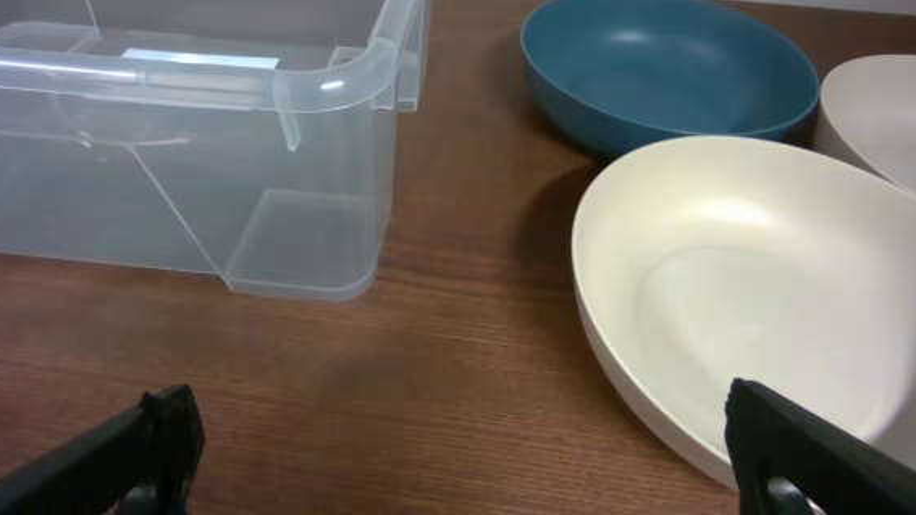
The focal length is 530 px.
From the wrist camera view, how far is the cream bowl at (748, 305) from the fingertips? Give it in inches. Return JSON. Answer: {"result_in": 9.4}
